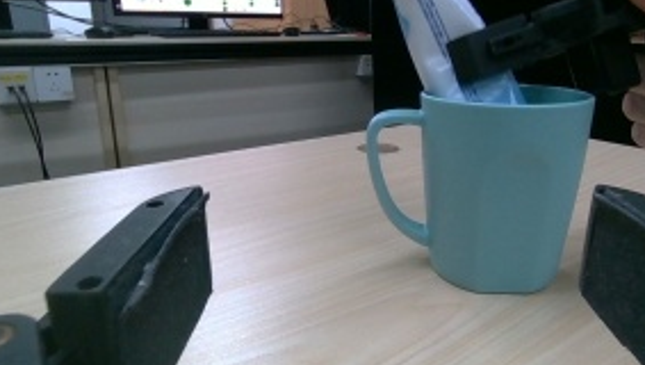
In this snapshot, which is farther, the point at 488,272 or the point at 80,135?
the point at 80,135

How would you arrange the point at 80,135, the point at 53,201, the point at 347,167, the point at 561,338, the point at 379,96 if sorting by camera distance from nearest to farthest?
the point at 561,338 < the point at 53,201 < the point at 347,167 < the point at 80,135 < the point at 379,96

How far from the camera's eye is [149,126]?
4.877ft

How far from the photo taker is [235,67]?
1593 mm

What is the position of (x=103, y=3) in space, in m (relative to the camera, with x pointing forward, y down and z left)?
(1.673, -0.594, 0.724)

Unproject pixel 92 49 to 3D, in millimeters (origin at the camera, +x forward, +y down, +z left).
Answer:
(1235, -326, 561)

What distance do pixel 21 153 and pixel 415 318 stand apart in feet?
4.384

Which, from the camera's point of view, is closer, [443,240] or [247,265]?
[443,240]

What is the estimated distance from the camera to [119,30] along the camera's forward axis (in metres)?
1.421

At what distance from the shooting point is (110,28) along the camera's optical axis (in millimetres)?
1449

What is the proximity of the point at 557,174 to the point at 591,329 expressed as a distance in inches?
2.93

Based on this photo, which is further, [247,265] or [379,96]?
[379,96]

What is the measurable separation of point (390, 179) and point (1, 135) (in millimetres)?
1179

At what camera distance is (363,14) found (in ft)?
5.422

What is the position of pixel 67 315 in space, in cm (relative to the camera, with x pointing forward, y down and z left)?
(6.2, 1.6, 3.1)

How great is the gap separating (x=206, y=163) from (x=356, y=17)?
1.318 m

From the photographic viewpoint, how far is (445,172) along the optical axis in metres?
0.246

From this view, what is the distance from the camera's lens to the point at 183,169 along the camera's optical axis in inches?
19.07

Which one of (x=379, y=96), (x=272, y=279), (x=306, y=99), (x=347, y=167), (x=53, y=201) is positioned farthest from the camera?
(x=306, y=99)

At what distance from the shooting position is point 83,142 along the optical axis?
4.548 ft

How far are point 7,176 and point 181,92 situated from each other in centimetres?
50.6

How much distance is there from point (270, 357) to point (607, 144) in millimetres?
522

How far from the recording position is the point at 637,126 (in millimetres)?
260
